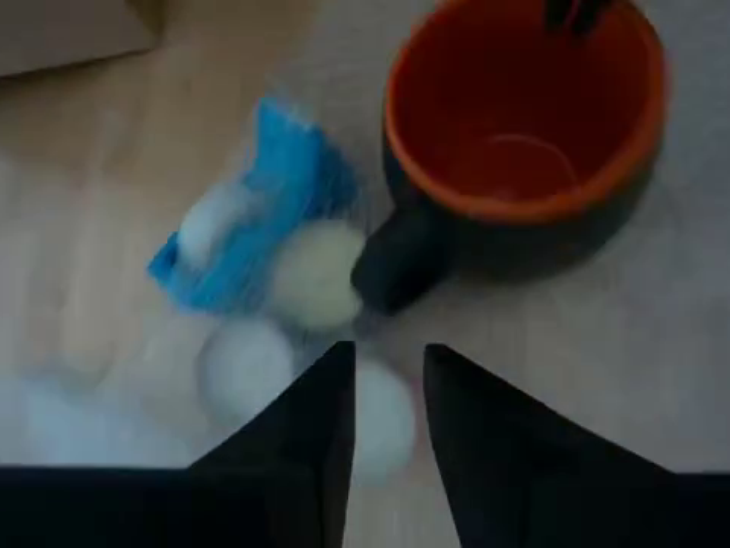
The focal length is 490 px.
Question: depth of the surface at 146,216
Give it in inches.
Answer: 13.2

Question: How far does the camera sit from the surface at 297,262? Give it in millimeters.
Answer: 256

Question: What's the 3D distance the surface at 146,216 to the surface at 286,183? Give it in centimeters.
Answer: 13.8

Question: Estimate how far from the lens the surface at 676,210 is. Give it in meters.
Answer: 0.241

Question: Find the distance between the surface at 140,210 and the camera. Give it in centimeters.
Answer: 33.9

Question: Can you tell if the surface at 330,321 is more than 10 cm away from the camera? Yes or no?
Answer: Yes

